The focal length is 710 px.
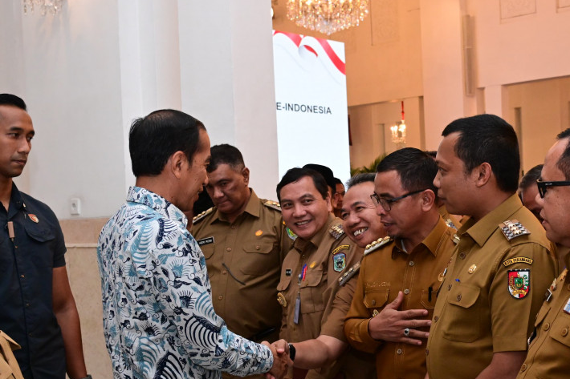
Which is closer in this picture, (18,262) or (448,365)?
(448,365)

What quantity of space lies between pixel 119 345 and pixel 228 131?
169 cm

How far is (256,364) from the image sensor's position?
2202mm

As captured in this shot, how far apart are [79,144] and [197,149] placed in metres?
2.13

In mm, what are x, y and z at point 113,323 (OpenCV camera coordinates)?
(-539, 425, 2280)

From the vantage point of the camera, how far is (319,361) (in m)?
2.57

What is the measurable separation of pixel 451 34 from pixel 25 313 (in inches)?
367

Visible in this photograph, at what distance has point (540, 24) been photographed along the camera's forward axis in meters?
9.95

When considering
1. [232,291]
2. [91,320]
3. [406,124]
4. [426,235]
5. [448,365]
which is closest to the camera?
[448,365]

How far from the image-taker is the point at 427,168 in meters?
2.50

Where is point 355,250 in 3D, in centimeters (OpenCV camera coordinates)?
(29, 26, 297)

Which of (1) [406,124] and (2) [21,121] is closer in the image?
(2) [21,121]

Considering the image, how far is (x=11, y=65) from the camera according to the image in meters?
4.68

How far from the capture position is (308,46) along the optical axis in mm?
5703

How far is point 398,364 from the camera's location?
2.41 meters

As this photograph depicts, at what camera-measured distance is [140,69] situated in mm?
4080

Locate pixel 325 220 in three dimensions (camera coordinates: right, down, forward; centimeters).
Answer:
(18, 14, 312)

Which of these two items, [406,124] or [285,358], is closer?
[285,358]

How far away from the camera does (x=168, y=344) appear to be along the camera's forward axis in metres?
2.15

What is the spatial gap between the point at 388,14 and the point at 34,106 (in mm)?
8708

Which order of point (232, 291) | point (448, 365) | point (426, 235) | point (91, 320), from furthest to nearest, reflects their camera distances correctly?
point (91, 320), point (232, 291), point (426, 235), point (448, 365)

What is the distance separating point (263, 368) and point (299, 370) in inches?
28.1

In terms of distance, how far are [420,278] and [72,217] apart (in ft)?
8.17
